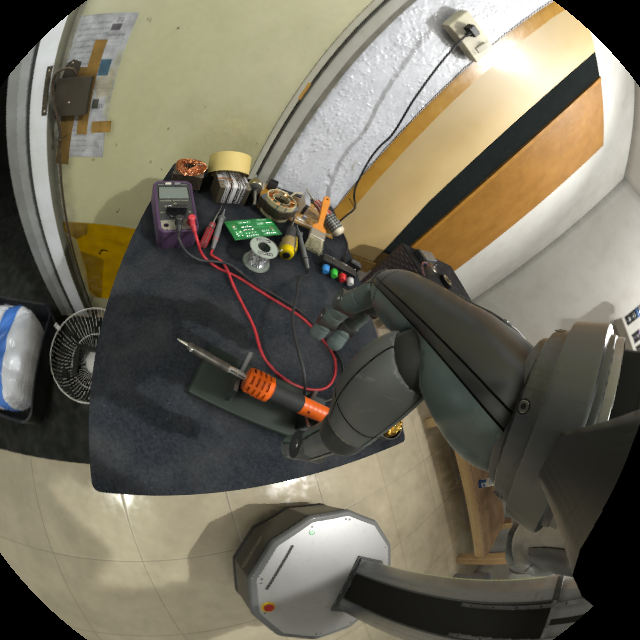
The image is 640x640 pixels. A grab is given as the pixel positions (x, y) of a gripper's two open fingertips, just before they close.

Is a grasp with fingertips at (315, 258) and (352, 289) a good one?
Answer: Yes

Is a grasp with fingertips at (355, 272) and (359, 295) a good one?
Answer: No

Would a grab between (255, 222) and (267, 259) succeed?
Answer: No

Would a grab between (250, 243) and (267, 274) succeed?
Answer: Yes

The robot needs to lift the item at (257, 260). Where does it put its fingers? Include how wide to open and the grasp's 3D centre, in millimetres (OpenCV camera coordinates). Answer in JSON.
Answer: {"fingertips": [[239, 249], [276, 268]], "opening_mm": 64, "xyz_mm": [-91, -90, 336]}

